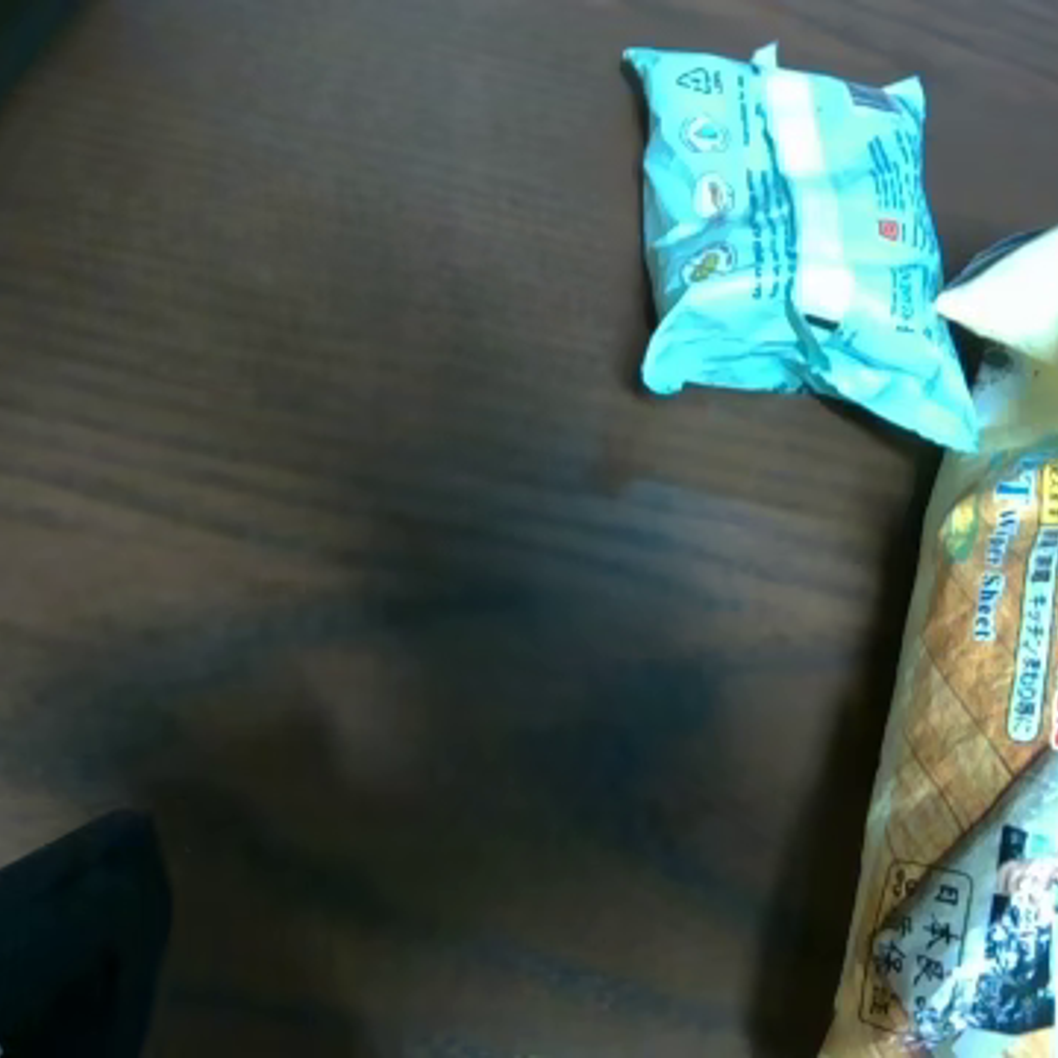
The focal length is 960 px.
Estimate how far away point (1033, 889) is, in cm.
15.0
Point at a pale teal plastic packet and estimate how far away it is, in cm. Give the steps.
Position in the image: (794, 251)
Opposite edges: (647, 258), (934, 242)
Span in the image = √((934 − 647)² + (258 − 242)²) = 287 px
Real span ≈ 6.8 cm
Depth = focal length × real span ÷ span in the image = 960 × 6.8 ÷ 287 = 22.7 cm
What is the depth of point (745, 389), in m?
0.233
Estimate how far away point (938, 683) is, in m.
0.178
